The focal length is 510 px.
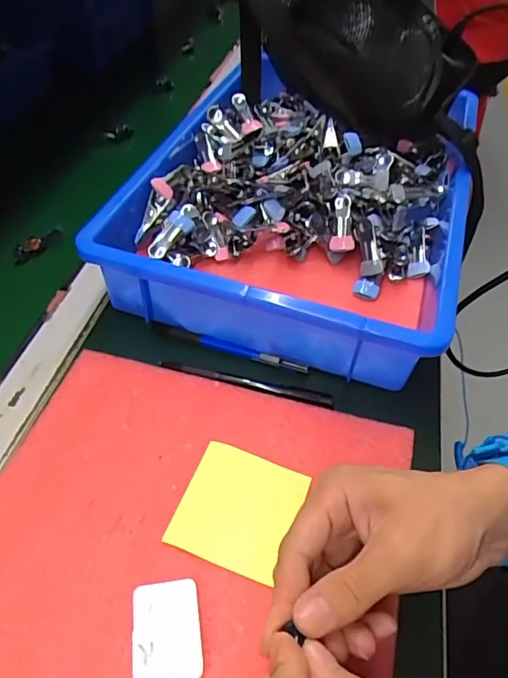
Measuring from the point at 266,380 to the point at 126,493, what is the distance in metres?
0.14

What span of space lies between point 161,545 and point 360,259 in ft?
1.02

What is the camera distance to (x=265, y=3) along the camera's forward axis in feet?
1.85

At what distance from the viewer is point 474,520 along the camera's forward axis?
257 mm

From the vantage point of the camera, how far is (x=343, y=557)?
0.932 feet

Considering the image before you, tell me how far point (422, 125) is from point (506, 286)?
164.0 centimetres

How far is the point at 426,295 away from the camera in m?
0.46

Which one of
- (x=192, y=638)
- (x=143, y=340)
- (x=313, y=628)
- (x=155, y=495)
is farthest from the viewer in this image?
(x=143, y=340)

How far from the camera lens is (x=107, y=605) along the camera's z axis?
0.29 m

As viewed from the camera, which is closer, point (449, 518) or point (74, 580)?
point (449, 518)

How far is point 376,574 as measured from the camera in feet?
0.79

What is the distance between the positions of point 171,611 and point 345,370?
21.6 cm

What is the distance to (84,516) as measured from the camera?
329mm

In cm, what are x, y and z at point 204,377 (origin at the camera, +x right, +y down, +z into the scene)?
(-3.9, 3.0, 40.4)

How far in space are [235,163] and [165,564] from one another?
36.3 cm

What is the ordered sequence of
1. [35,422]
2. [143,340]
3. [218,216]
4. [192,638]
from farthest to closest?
[218,216]
[143,340]
[35,422]
[192,638]

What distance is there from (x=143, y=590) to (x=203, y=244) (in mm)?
298

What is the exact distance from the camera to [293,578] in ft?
0.83

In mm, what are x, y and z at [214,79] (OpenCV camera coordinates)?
(-64, -419, 827)

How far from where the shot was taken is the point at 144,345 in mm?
428

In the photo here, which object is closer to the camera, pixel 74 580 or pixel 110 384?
pixel 74 580

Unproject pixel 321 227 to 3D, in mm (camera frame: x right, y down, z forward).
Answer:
(64, -105, 483)

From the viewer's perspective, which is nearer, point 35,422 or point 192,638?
point 192,638
